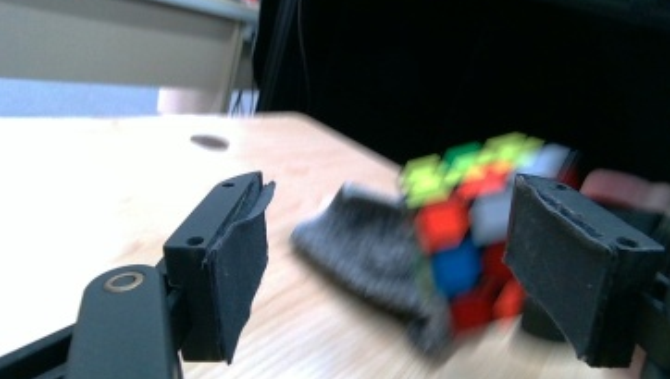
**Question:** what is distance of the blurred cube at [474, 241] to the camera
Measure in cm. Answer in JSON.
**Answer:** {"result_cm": 18.9}

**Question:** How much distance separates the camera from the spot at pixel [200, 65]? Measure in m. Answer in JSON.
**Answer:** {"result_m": 1.848}

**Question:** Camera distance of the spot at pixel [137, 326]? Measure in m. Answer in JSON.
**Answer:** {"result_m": 0.058}

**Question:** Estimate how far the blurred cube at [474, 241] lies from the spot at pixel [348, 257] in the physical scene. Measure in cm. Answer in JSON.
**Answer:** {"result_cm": 16.5}

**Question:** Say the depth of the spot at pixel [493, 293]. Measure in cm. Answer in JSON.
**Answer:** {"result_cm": 19.3}

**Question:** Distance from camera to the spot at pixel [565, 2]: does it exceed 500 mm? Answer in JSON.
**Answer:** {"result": true}

